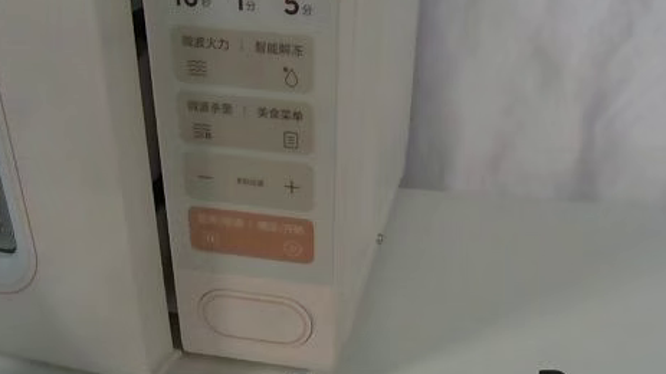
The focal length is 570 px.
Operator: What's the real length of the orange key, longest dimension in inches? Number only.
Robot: 2.3
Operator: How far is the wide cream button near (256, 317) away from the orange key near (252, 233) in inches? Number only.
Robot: 1.8
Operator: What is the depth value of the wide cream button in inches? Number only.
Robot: 10.9
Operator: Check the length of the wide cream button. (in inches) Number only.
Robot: 2.2
